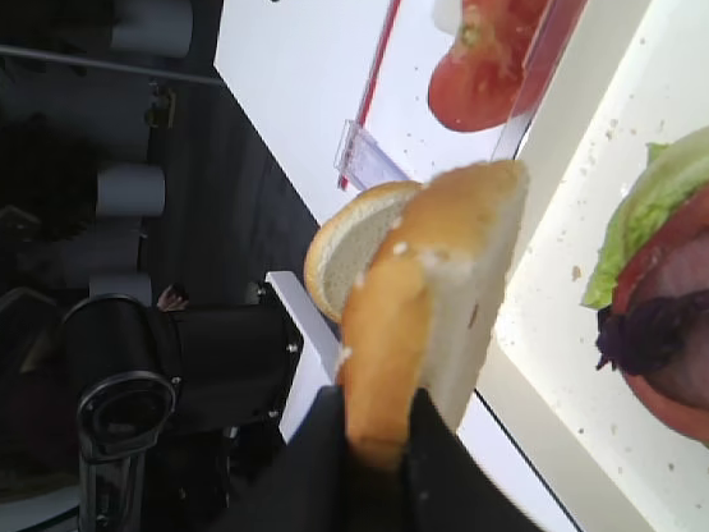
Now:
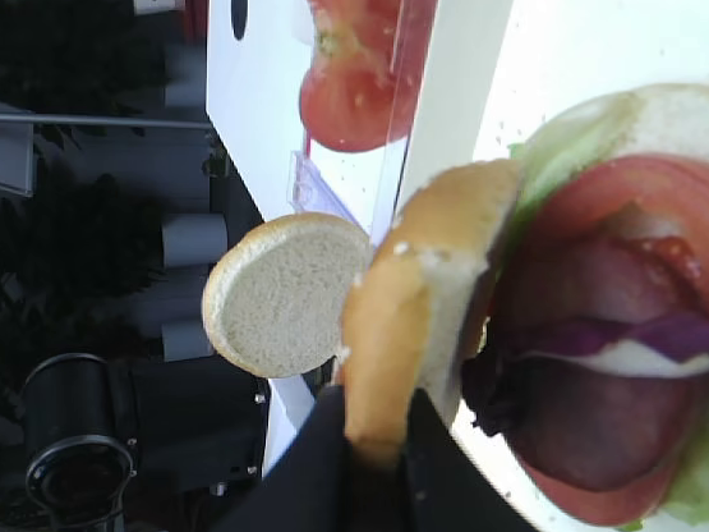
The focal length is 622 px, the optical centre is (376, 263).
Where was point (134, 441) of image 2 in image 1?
[179, 380]
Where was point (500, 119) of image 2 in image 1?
[613, 118]
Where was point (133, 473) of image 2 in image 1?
[172, 410]
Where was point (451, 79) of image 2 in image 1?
[576, 80]
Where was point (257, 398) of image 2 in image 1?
[290, 347]
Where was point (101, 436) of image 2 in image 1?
[151, 373]
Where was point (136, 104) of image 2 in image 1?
[80, 41]
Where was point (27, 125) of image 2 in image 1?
out of view
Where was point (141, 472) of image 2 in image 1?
[176, 410]
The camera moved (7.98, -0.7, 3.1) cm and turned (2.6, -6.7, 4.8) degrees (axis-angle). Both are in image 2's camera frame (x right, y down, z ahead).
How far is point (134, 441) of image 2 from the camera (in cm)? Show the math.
Same point in image 1: (179, 380)
Lens distortion: small
Corrected for the turn = (179, 380) rotated by (-2.6, 6.7, -4.8) degrees = (266, 419)
Parallax in x = 266 - 134 = 132 px
Pixels from centre = 266 - 376 = -110 px
Depth = (focal length · move right - pixels from centre · move ahead) / parallax = (622 · 7.98 - (-110) · 3.1) / 132 = (4963.56 - (-341)) / 132 = 5304.56 / 132 = 40.2 cm
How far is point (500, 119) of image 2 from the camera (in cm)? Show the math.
Same point in image 1: (613, 118)
Lens distortion: small
Corrected for the turn = (613, 118) rotated by (-2.6, 6.7, -4.8) degrees = (685, 118)
Parallax in x = 685 - 500 = 185 px
Pixels from centre = 685 - 376 = 309 px
Depth = (focal length · move right - pixels from centre · move ahead) / parallax = (622 · 7.98 - 309 · 3.1) / 185 = (4963.56 - 957.9) / 185 = 4005.66 / 185 = 21.7 cm
